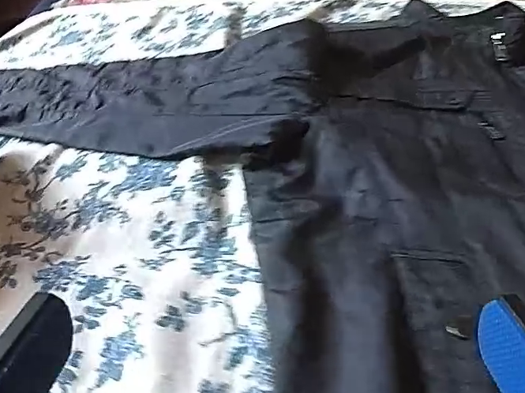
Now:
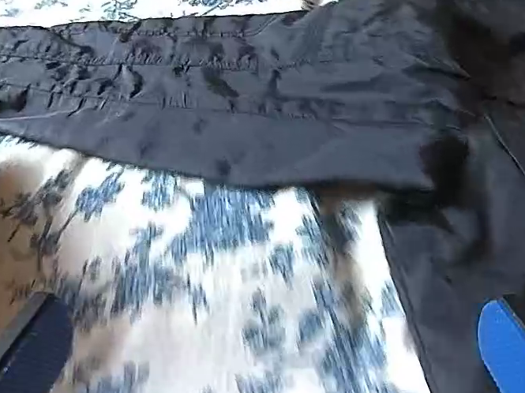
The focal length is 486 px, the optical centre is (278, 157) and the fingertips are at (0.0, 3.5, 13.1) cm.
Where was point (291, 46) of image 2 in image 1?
[205, 72]
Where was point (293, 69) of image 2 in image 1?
[204, 87]
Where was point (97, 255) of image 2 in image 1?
[66, 198]
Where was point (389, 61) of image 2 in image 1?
[264, 75]
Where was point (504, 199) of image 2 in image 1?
[327, 155]
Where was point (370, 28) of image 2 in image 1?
[258, 55]
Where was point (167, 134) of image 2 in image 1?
[117, 130]
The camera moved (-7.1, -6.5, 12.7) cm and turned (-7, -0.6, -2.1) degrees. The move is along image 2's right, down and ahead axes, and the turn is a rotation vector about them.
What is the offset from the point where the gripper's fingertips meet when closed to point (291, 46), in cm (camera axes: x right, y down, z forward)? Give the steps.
In image 1: (205, 72)
Lens distortion: small
With the camera's turn undone = (205, 72) rotated by (7, 0.6, 2.1) degrees = (212, 7)
Disparity in x = 212 − 291 = -79 px
Pixels from centre = 212 − 278 = -66 px
Depth = (focal length × move right − pixels from centre × move ahead) / disparity = (486 × (-7.1) − (-66) × 12.7) / (-79) = (-3450.6 − (-838.2)) / (-79) = -2612.4 / (-79) = 33.1 cm
Right of the camera ≈ 0.9 cm
Down from the camera ≈ -7.7 cm
From the fingertips = (right, down, depth) − fingertips = (0.9, -7.7, 33.1) − (0.0, 3.5, 13.1) = (0.9, -11.2, 20.0) cm
Between the fingers? no
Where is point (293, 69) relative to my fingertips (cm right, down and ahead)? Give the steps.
In image 1: (204, 87)
Lens distortion: small
With the camera's turn undone = (204, 87) rotated by (7, 0.6, 2.1) degrees = (211, 22)
Disparity in x = 211 − 293 = -82 px
Pixels from centre = 211 − 278 = -67 px
Depth = (focal length × move right − pixels from centre × move ahead) / disparity = (486 × (-7.1) − (-67) × 12.7) / (-82) = (-3450.6 − (-850.9)) / (-82) = -2599.7 / (-82) = 31.7 cm
Right of the camera = (x − centre x) × depth / focal length = (293 − 278) × 31.7 / 486 = 1.0 cm
Down from the camera = (y − centre y) × depth / focal length = (69 − 157) × 31.7 / 486 = -5.7 cm
From the fingertips = (right, down, depth) − fingertips = (1.0, -5.7, 31.7) − (0.0, 3.5, 13.1) = (1.0, -9.2, 18.6) cm
Between the fingers? no
